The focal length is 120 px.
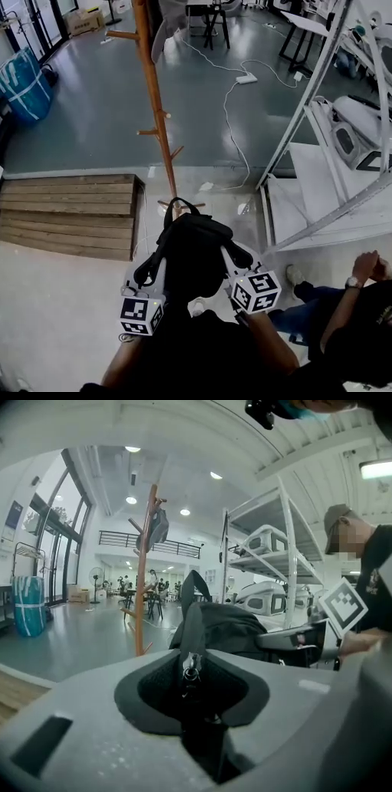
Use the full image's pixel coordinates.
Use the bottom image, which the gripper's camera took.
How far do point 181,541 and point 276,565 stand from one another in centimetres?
641.1

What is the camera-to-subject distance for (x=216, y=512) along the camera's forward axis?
4.851 m

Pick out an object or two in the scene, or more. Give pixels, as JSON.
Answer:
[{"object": "distant figures", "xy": [152, 584]}]

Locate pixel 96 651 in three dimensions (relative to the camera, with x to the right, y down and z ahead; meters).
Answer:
(-1.341, 0.773, 1.180)

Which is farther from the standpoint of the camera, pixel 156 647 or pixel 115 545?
pixel 115 545

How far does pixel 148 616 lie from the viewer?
9.881 feet

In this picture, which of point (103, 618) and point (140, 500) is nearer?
point (103, 618)

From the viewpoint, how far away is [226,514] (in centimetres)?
97.1

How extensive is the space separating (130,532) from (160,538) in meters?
6.253

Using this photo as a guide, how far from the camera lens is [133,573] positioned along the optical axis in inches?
219.52

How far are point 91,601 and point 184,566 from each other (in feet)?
16.607

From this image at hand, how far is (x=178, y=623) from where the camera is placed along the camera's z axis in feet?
8.796

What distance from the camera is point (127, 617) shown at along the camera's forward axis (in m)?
2.763

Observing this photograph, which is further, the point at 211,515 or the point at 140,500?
the point at 211,515

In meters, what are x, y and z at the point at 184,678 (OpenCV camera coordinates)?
(-0.010, 0.080, 0.098)

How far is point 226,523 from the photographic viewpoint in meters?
0.983

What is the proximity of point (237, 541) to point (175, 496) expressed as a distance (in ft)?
16.538

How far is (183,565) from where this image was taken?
654.5 cm
